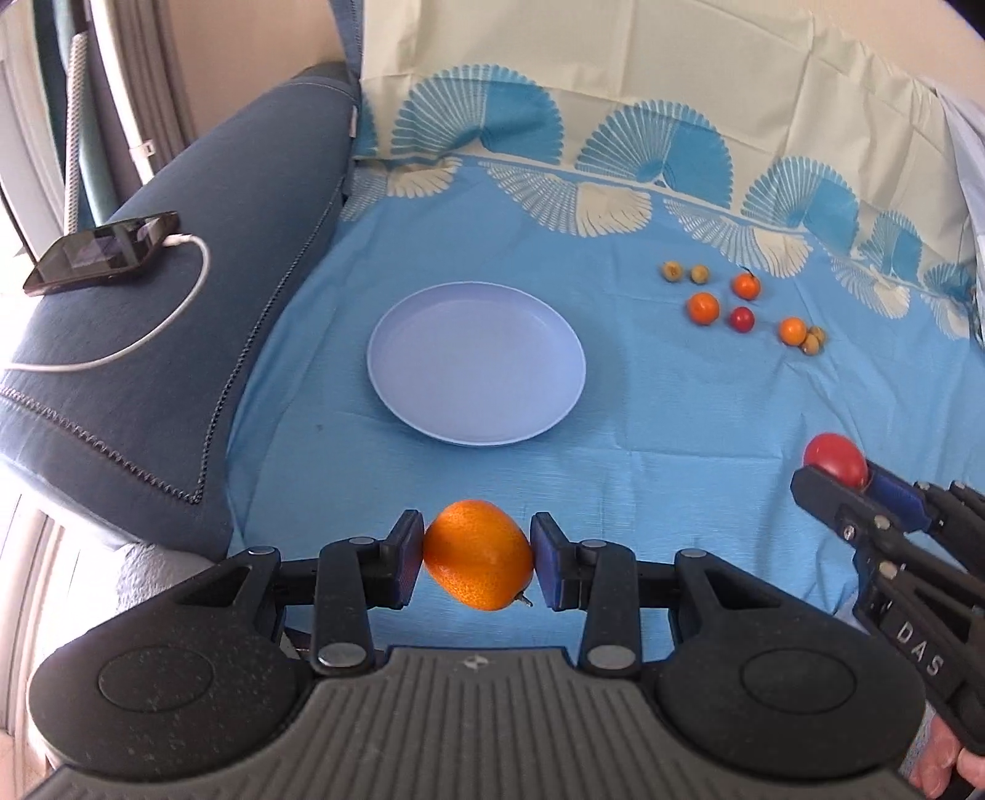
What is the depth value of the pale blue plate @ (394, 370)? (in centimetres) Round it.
40 centimetres.
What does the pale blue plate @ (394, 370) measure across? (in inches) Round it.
8 inches.
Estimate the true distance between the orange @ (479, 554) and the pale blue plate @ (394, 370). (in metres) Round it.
0.29 metres.
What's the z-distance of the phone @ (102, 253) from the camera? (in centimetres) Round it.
25 centimetres.
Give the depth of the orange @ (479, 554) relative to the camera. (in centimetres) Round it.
13 centimetres.
